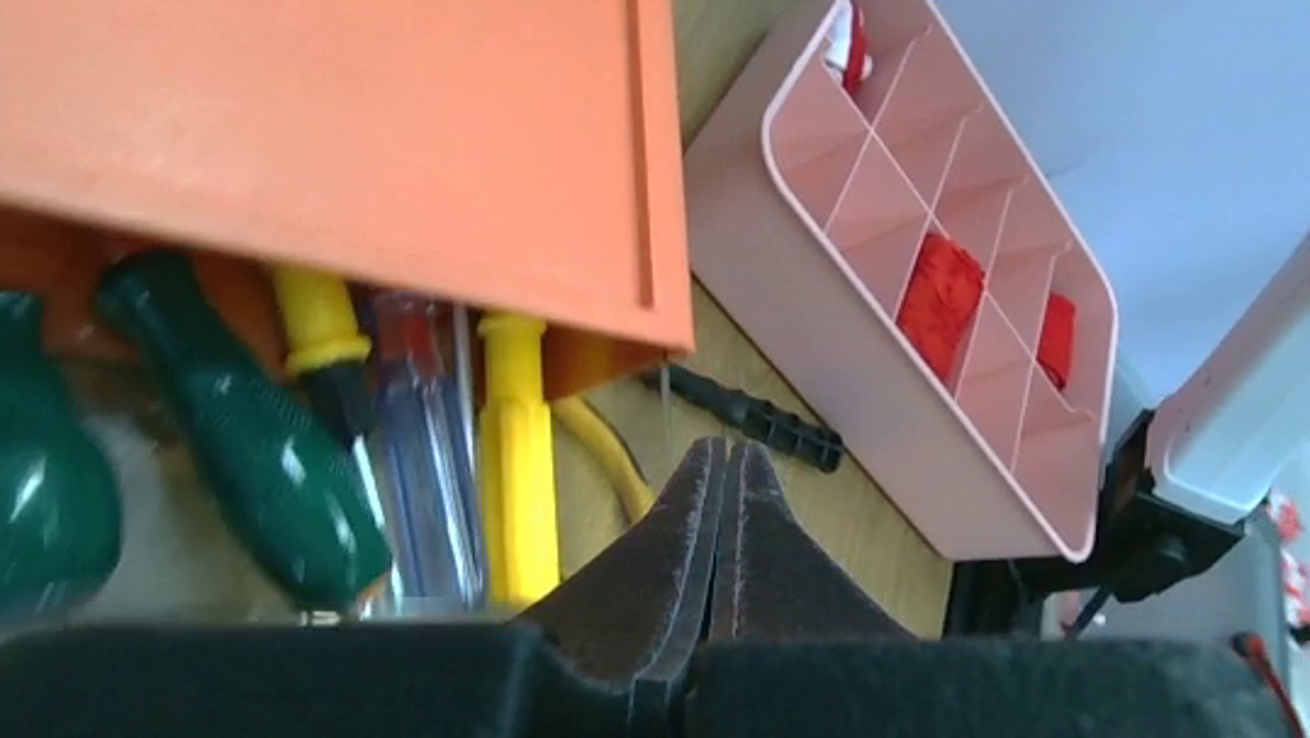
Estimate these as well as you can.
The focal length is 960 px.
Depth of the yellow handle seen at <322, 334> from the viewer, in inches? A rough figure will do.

9 in or so.

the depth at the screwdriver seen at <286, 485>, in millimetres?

198 mm, roughly.

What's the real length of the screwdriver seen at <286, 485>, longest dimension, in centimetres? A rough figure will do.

Somewhere around 9 cm.

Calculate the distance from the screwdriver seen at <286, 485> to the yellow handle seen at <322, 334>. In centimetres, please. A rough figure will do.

approx 4 cm

